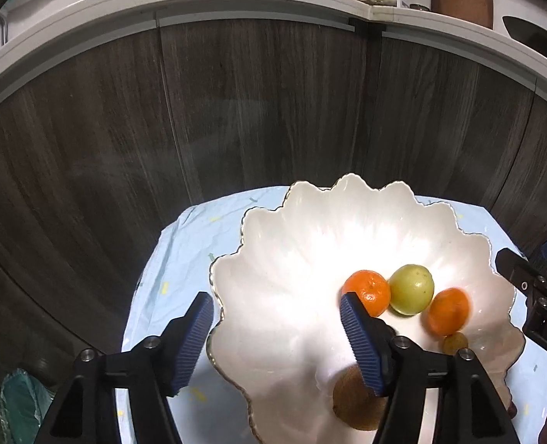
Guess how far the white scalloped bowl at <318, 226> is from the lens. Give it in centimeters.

I'd estimate 24.4 cm.

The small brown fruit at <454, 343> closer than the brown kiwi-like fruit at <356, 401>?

No

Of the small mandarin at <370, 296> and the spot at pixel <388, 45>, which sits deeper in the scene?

Farther: the spot at pixel <388, 45>

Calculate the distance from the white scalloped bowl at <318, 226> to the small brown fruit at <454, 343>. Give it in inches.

Just about 7.2 in.

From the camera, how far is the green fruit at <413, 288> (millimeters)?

Its depth is about 175 mm.

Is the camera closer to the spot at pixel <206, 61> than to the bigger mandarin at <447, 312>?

No

